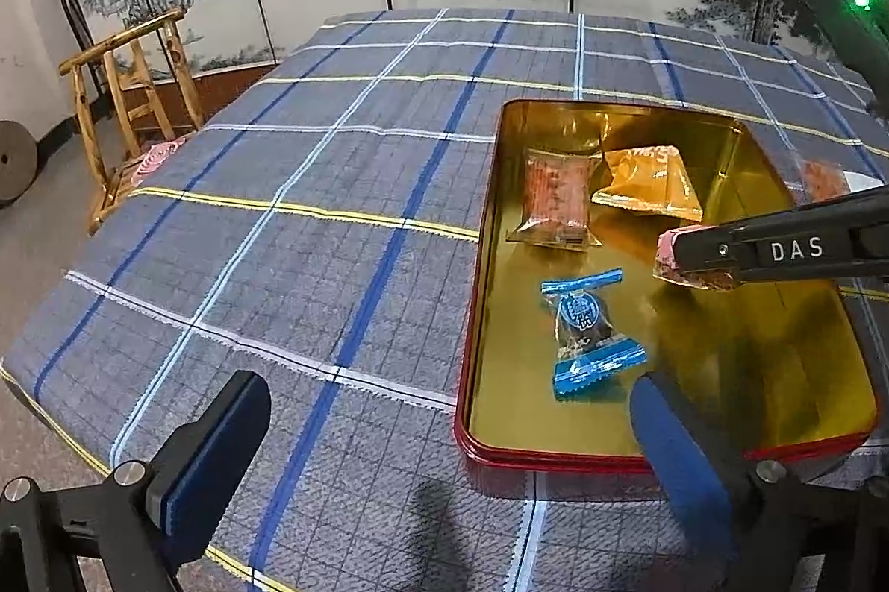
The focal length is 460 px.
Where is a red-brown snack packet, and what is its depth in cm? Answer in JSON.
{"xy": [556, 202], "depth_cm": 26.3}
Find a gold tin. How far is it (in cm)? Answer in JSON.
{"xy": [715, 382], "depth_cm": 19.1}
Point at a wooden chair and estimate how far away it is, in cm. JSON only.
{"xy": [122, 103], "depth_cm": 99.0}
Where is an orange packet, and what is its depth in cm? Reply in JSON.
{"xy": [651, 183], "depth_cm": 25.6}
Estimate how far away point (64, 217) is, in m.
1.56
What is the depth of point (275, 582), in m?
0.14
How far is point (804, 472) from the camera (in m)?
0.13
